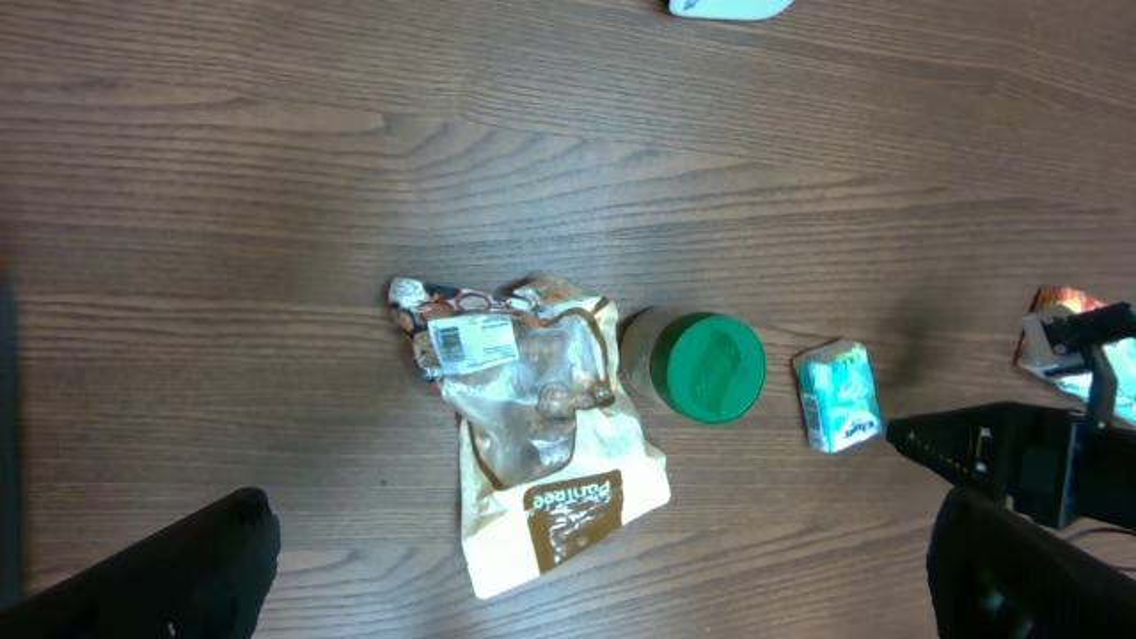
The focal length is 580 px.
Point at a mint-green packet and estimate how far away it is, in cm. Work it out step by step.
Location: (835, 370)
Opposite edges: (826, 345), (849, 446)
Size in the image = √((849 - 826)² + (446 - 345)²) = 104 px
Real size ≈ 7.8 cm
Depth = focal length · real size / size in the image = 580 · 7.8 / 104 = 43.5 cm
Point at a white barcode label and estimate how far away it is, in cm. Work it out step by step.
Location: (474, 339)
Opposite edges: (436, 349), (514, 334)
Size in the image = √((514 - 436)² + (349 - 334)²) = 79 px
Real size ≈ 4.8 cm
Depth = focal length · real size / size in the image = 580 · 4.8 / 79 = 35.2 cm
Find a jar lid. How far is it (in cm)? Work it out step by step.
Location: (707, 355)
Opposite edges: (657, 341), (761, 392)
Size in the image = √((761 - 657)² + (392 - 341)²) = 116 px
Real size ≈ 7.1 cm
Depth = focal length · real size / size in the image = 580 · 7.1 / 116 = 35.5 cm
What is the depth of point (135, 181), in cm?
33.3
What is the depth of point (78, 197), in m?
0.328
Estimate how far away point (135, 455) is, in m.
0.346
